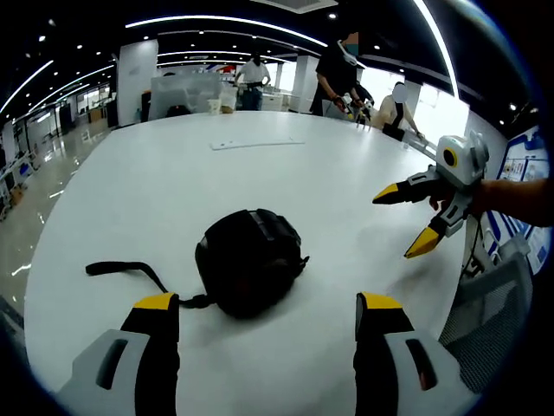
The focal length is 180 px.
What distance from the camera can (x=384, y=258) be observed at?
0.744ft

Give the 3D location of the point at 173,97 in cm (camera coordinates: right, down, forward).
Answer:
(-58.8, -67.0, 81.2)

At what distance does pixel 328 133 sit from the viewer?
0.775 m

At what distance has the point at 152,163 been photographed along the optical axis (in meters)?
0.360

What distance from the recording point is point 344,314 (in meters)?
0.162

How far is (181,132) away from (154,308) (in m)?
0.649

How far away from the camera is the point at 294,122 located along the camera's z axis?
0.856 m

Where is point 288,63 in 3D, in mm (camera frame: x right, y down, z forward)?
(555, -5141, 4860)

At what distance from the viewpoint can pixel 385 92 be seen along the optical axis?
3762 mm

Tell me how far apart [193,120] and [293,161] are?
58.9 cm

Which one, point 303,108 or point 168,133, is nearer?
point 168,133

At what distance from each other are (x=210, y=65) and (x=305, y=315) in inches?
282.99

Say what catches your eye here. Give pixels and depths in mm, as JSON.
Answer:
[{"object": "black rubber-cased tape measure", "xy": [251, 259], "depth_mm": 116}]

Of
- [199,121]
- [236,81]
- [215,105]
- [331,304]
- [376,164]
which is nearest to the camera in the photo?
[331,304]

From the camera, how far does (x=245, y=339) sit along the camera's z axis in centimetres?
13.5

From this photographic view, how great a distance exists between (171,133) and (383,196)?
2.193 ft

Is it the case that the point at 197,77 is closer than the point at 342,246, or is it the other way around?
the point at 342,246

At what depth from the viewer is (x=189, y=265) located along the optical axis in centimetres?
18.5
